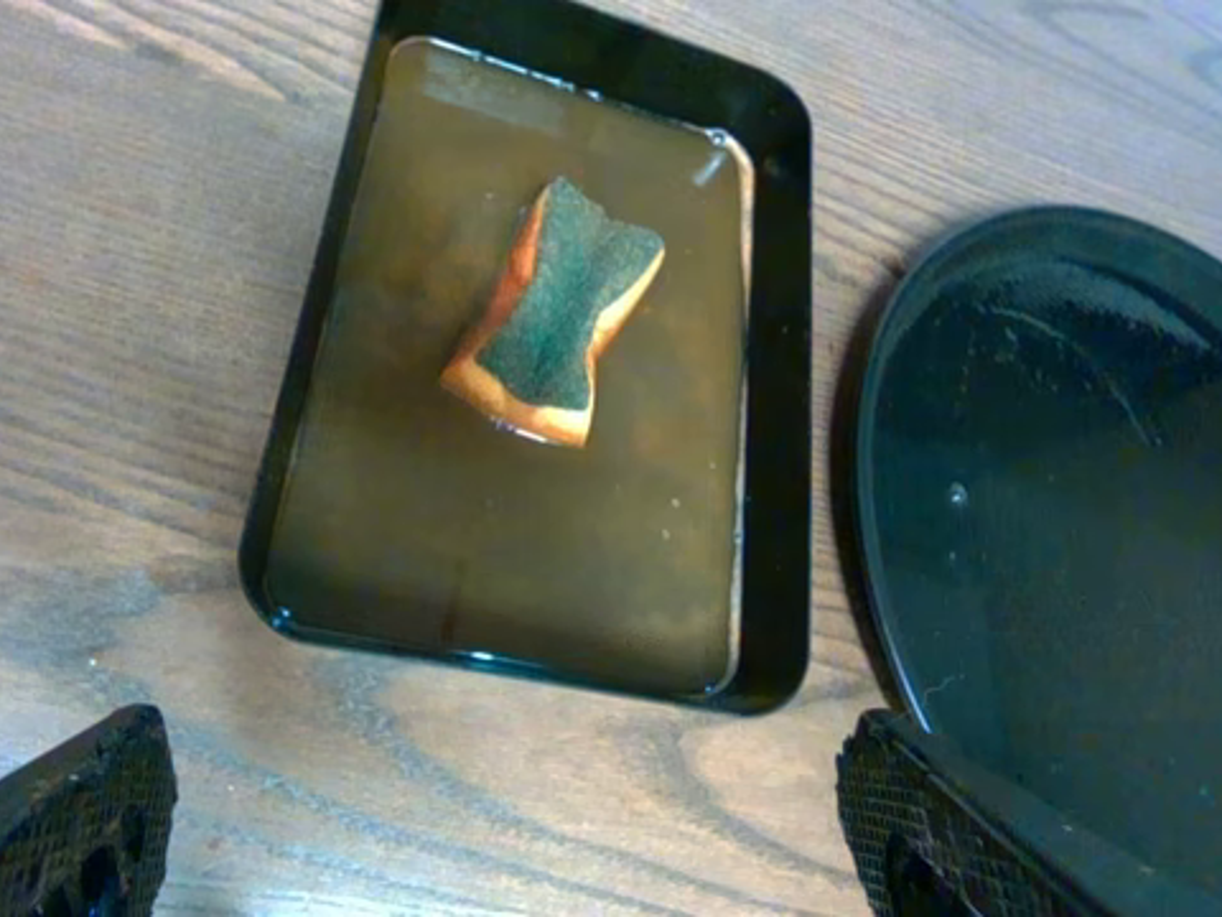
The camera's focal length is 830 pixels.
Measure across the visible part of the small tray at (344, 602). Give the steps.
Physical span ≈ 18.7 cm
Edges: (307, 299), (807, 382)
Apparent span = √((807 − 307)² + (382 − 299)²) = 507 px
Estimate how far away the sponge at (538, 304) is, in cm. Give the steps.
Physical span ≈ 4.8 cm
Edges: (497, 282), (609, 342)
Apparent span = √((609 − 497)² + (342 − 282)²) = 127 px
Distance from the camera = focal length × physical span ÷ apparent span = 830 × 4.8 ÷ 127 = 31.4 cm
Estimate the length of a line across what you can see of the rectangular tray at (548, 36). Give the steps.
Physical span ≈ 18.7 cm
Edges: (307, 299), (807, 382)
Apparent span = √((807 − 307)² + (382 − 299)²) = 507 px
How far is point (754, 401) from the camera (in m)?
0.333
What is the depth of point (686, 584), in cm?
30.9
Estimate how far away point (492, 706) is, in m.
0.277
